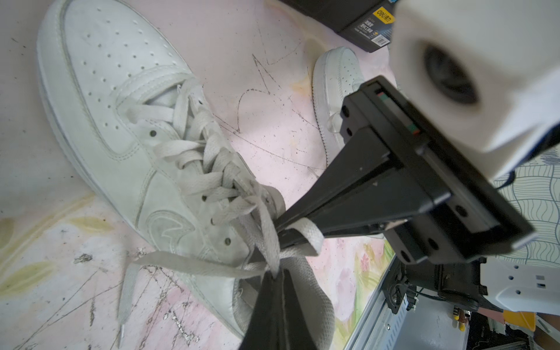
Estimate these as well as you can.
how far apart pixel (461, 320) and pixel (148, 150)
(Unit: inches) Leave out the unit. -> 38.8
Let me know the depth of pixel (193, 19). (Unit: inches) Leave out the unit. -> 8.3
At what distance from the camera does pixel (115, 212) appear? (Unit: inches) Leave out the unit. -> 6.3
